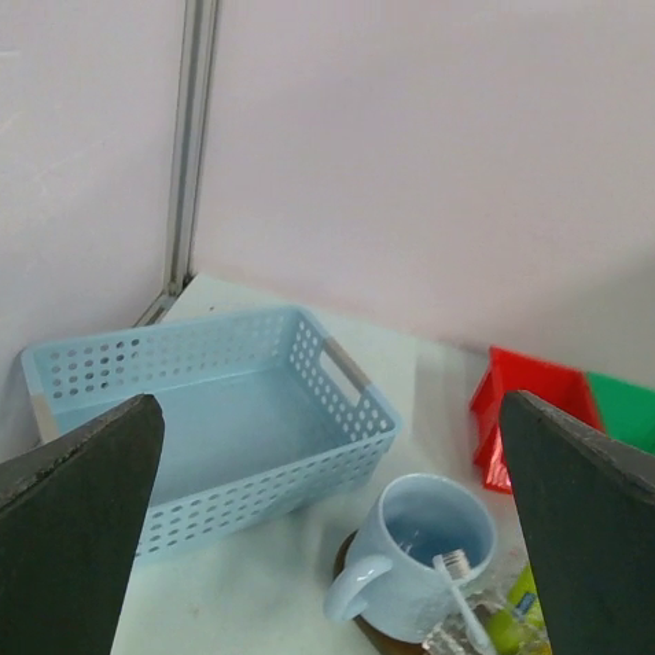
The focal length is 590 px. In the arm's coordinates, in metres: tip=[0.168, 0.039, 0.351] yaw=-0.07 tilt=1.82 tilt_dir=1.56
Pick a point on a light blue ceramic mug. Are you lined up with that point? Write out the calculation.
Light blue ceramic mug: pixel (430, 518)
Spot straight below the gripper: below the image
Error right in the image ≈ 0.140 m
Error up in the image ≈ 0.198 m
Image right, in the arm's axes = (cos(yaw), sin(yaw)) = (cos(-0.07), sin(-0.07)) = (0.998, -0.070)
Image up, in the arm's axes = (-sin(yaw), cos(yaw)) = (0.070, 0.998)
Move = error right * image right + error up * image up = 0.140 * (0.998, -0.070) + 0.198 * (0.070, 0.998) = (0.154, 0.188) m
Goal = tip + move = (0.168, 0.039) + (0.154, 0.188) = (0.322, 0.227) m
Distance to move = sqrt(0.154^2 + 0.188^2) = 0.243 m
Lined up (within 0.02 m)? 0.243 >= 0.02, so no
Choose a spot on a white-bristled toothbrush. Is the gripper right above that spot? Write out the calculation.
White-bristled toothbrush: pixel (449, 563)
Spot straight below the gripper: below the image
Error right in the image ≈ 0.109 m
Error up in the image ≈ 0.091 m
Image right, in the arm's axes = (cos(yaw), sin(yaw)) = (cos(-0.07), sin(-0.07)) = (0.998, -0.070)
Image up, in the arm's axes = (-sin(yaw), cos(yaw)) = (0.070, 0.998)
Move = error right * image right + error up * image up = 0.109 * (0.998, -0.070) + 0.091 * (0.070, 0.998) = (0.115, 0.083) m
Goal = tip + move = (0.168, 0.039) + (0.115, 0.083) = (0.283, 0.122) m
Distance to move = sqrt(0.115^2 + 0.083^2) = 0.142 m
Lined up (within 0.02 m)? 0.142 >= 0.02, so no
